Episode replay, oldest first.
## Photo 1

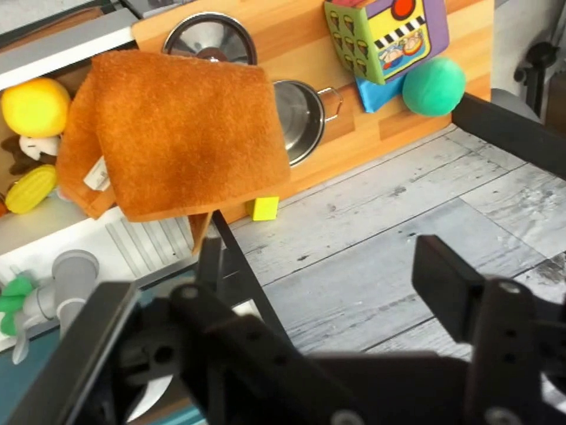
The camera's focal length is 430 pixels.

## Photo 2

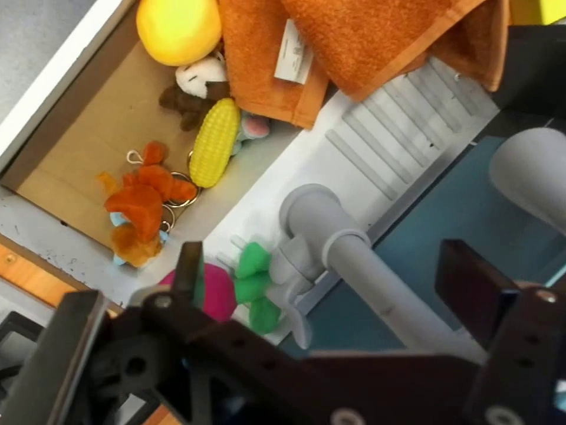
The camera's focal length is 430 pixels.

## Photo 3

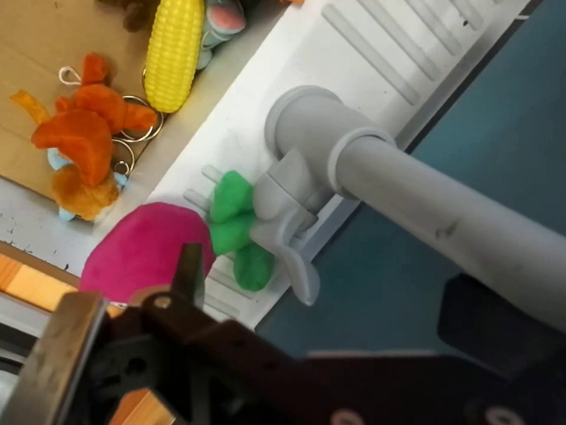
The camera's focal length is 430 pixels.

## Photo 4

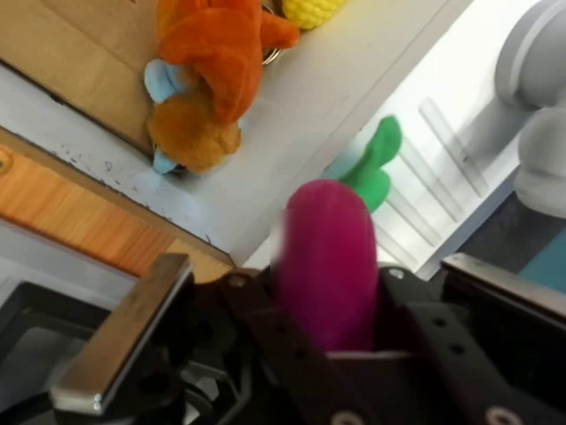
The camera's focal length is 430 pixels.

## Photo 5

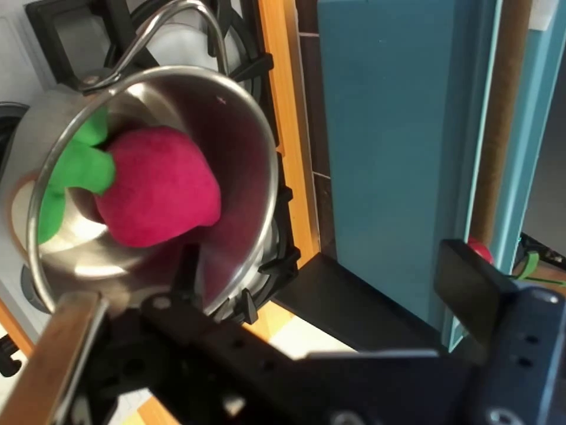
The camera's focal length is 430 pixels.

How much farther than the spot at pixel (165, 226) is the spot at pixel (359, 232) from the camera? ~15.6 cm
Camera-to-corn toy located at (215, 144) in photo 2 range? ~36.6 cm
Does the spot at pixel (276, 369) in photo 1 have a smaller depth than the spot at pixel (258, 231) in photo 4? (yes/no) yes
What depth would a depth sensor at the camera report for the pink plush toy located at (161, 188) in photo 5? ~21.7 cm
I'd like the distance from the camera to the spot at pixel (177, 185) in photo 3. ~25.2 cm
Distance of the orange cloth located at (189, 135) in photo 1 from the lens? ~39.7 cm
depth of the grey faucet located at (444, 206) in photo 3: ~13.3 cm
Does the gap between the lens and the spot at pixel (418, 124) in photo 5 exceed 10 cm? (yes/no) yes
